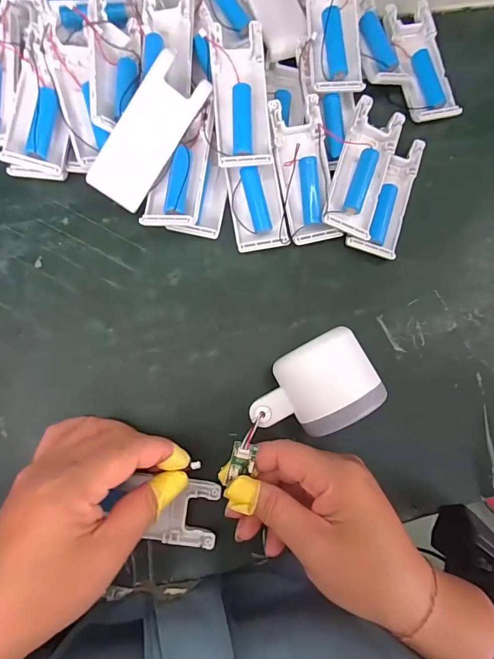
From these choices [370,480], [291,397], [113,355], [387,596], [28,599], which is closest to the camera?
[28,599]

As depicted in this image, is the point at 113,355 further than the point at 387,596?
Yes

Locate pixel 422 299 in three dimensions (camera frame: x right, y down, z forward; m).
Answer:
(0.139, -0.024, 0.309)

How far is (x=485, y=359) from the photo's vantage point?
303 mm

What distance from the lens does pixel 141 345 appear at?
11.24 inches

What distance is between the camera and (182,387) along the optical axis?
0.284 metres

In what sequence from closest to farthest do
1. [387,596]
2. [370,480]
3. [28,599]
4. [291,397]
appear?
[28,599], [387,596], [370,480], [291,397]

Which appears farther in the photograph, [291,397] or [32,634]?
[291,397]

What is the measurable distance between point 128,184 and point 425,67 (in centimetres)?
26.5

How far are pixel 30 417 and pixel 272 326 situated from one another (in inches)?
7.13

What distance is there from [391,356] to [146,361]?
0.603 feet

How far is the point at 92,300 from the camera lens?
0.943ft

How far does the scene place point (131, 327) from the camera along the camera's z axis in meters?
0.286

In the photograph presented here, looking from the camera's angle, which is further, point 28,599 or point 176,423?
point 176,423

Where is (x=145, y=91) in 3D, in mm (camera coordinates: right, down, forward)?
(-68, -159, 261)

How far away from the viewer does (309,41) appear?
30.0cm

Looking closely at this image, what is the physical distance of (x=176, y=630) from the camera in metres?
0.243

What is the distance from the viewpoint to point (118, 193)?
278mm

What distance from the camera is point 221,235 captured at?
299 mm

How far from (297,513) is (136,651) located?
5.06 inches

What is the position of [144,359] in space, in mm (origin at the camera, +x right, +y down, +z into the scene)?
(-75, 22, 284)

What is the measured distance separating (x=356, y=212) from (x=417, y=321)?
9.7cm

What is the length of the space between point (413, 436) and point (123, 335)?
0.226m
